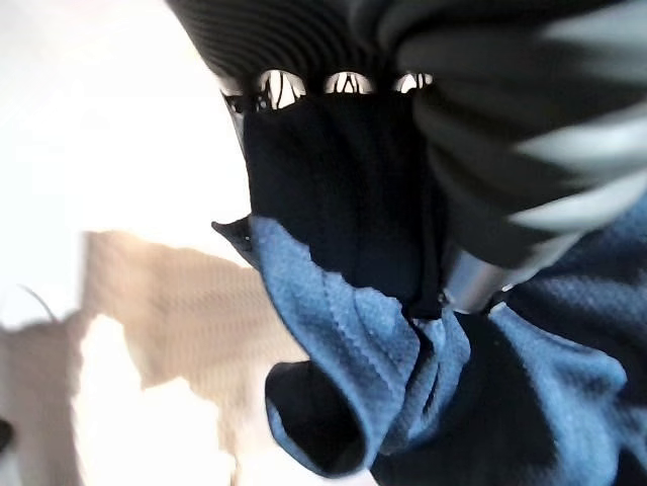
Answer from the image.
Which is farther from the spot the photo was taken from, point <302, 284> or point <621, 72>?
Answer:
point <302, 284>
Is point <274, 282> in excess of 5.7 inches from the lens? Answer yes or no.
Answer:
no
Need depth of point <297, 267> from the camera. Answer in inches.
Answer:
~2.7 inches
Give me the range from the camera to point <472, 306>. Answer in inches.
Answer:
~3.4 inches
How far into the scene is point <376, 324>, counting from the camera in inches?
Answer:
~3.1 inches
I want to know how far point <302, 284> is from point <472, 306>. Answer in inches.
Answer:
~1.9 inches
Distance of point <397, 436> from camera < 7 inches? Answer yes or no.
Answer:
yes
